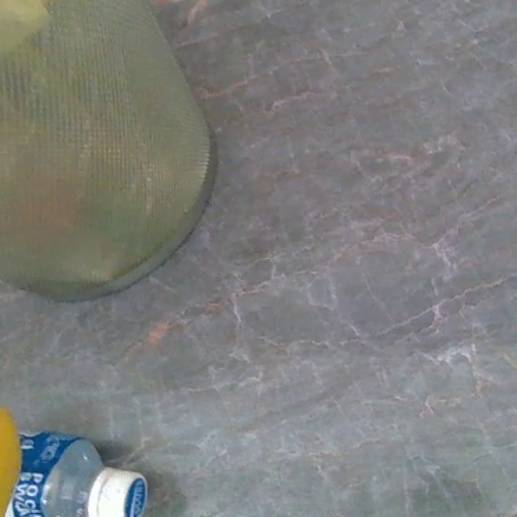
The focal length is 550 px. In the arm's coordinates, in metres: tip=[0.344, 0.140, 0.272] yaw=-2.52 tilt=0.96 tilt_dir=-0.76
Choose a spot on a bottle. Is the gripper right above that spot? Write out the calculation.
Bottle: at (66, 495)
Going straight down, the gripper lands at: (405, 487)
Gap right in the image ≈ -0.189 m
Gap up in the image ≈ -0.004 m
Image right, in the arm's axes = (cos(yaw), sin(yaw)) = (cos(-2.52), sin(-2.52)) = (-0.813, -0.582)
Image up, in the arm's axes = (-sin(yaw), cos(yaw)) = (0.582, -0.813)
Move = gap right · image right + gap up · image up = -0.189 · (-0.813, -0.582) + (-0.004) · (0.582, -0.813) = (0.151, 0.113) m
New position = tip + move = (0.344, 0.140) + (0.151, 0.113) = (0.495, 0.253) m
Distance to move = √(0.151² + 0.113²) = 0.189 m
Lined up (within 0.02 m)? 0.189 ≥ 0.02, so no
